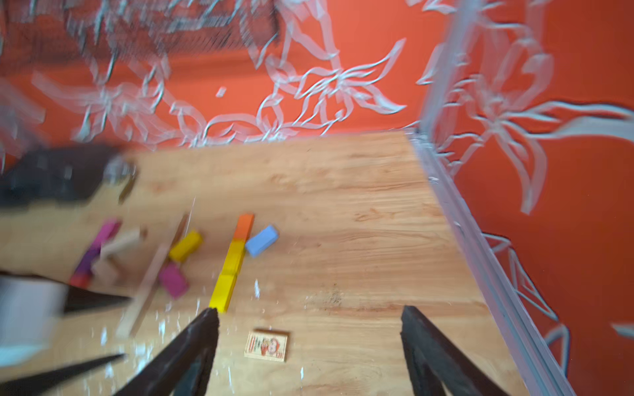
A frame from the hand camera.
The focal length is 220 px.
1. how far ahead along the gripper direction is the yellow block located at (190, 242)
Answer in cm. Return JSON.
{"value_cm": 29.1}
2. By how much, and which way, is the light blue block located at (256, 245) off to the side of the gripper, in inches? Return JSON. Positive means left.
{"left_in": 4.3}
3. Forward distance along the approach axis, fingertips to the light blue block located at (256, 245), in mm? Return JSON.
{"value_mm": 282}
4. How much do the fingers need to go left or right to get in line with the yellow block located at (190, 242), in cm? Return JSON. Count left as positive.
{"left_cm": 24.3}
